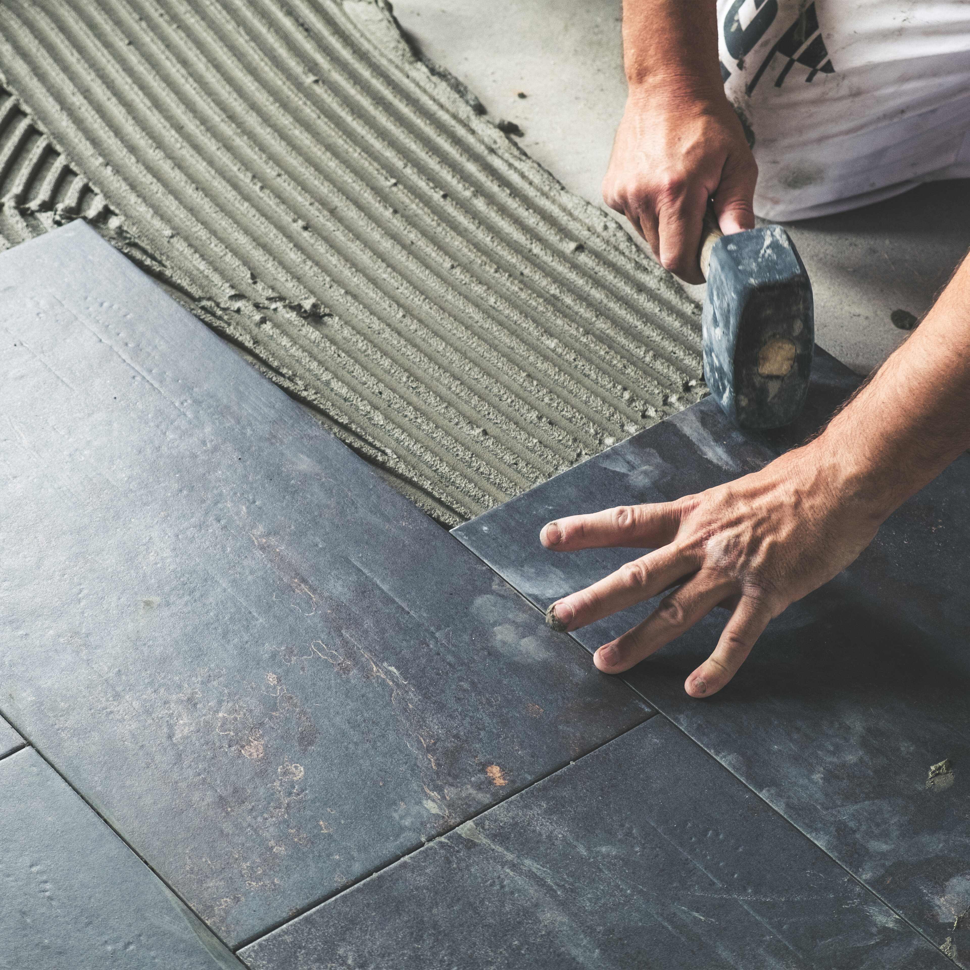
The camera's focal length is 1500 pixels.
To grasp the rubber mallet, what opening width is needed? Answer in a sentence. Answer: I'd say 63 mm.
So how far away from us is the rubber mallet in this picture? Answer in a sentence. Answer: The depth is 853 mm.
